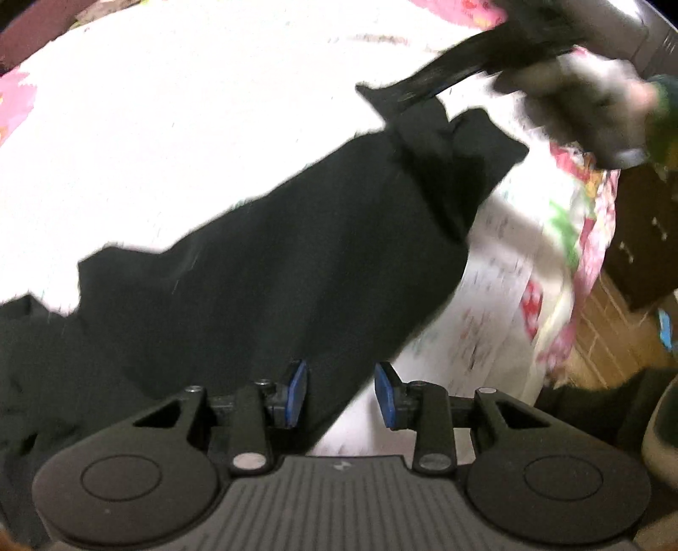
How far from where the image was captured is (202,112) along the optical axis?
316 millimetres

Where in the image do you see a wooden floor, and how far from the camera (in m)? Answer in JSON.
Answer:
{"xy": [610, 334], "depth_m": 0.885}

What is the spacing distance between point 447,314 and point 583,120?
0.19m

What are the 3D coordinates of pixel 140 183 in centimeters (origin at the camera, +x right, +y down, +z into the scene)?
(-20.6, -11.1, 26.0)

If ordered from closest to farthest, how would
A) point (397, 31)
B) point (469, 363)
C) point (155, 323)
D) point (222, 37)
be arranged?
point (155, 323), point (469, 363), point (222, 37), point (397, 31)

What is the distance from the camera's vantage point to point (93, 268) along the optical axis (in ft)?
0.66

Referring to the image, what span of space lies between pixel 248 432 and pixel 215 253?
0.552 feet

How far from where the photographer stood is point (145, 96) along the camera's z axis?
0.31 m

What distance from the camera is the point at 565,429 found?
6.1 cm

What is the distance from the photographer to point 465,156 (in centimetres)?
34.6

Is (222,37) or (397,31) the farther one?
(397,31)

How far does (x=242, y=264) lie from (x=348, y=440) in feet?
0.47

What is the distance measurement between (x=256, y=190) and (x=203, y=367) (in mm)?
167

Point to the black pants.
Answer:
[271,271]

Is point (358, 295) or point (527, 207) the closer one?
point (358, 295)

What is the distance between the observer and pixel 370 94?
0.38 m

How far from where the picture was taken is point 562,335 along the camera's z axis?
0.940 feet

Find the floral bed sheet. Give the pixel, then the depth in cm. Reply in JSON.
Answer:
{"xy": [190, 110], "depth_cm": 31.4}

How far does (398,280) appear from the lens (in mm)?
242

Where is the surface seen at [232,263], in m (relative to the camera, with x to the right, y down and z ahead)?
(-0.077, -0.020, 0.212)
